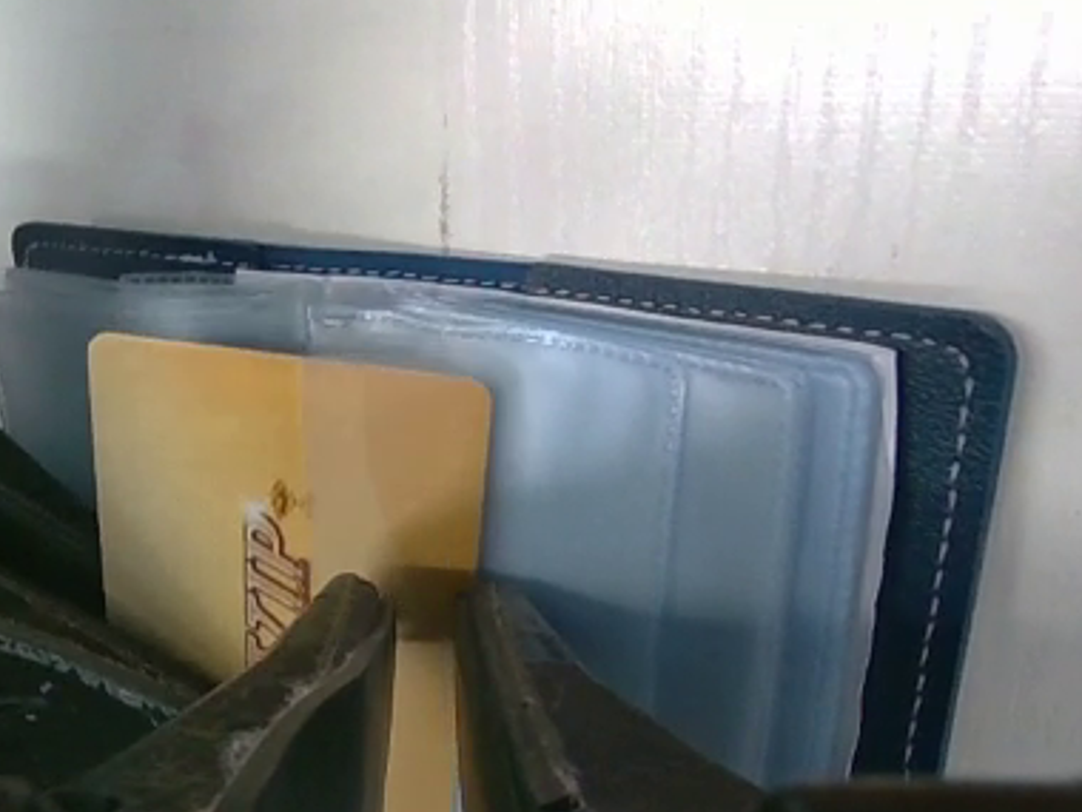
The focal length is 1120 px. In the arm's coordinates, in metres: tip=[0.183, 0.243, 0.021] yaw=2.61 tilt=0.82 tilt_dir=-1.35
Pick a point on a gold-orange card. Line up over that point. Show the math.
Gold-orange card: pixel (263, 477)
Where the gripper would land: (433, 605)
Gap right in the picture ≈ -0.021 m
Gap up in the picture ≈ 0.016 m
Picture right, in the arm's axes = (cos(yaw), sin(yaw)) = (cos(2.61), sin(2.61)) = (-0.862, 0.507)
Picture up, in the arm's axes = (-sin(yaw), cos(yaw)) = (-0.507, -0.862)
Move = gap right × picture right + gap up × picture up = -0.021 × (-0.862, 0.507) + 0.016 × (-0.507, -0.862) = (0.010, -0.024) m
Target = tip + move = (0.183, 0.243) + (0.010, -0.024) = (0.193, 0.219) m
Length of the move = √(0.010² + (-0.024)²) = 0.026 m
Already lined up (within 0.02 m)? 0.026 ≥ 0.02, so no
